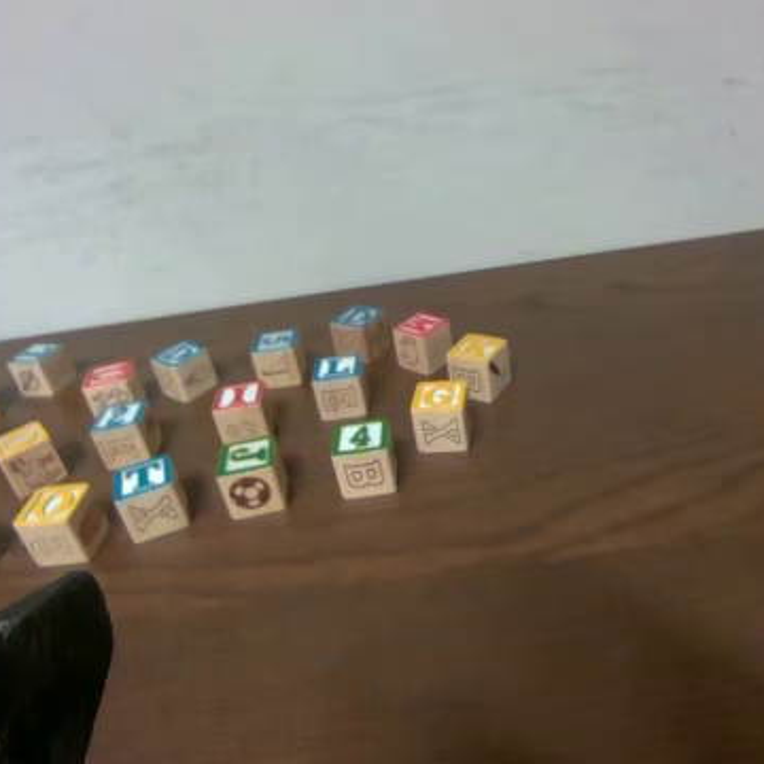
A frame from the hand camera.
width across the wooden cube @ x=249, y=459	1.3 in
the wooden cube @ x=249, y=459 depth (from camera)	14.5 in
